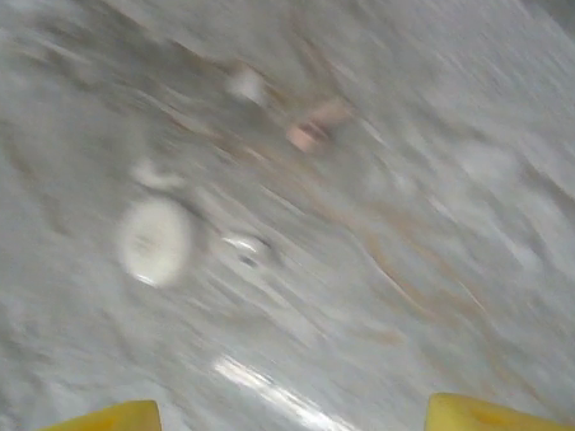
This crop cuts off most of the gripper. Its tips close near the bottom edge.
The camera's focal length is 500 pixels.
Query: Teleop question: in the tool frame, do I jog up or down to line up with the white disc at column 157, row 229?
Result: Down.
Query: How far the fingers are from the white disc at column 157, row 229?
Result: 7.7 inches.
